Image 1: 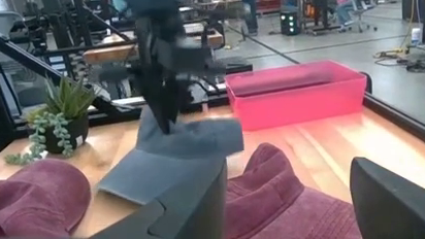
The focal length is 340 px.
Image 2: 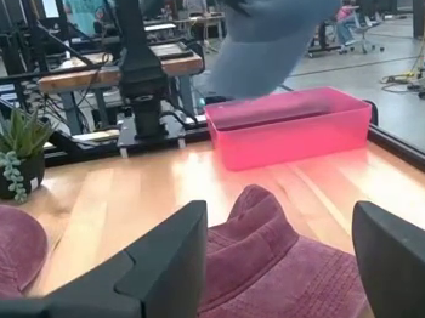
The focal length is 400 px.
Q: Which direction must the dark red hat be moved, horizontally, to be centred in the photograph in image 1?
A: Right.
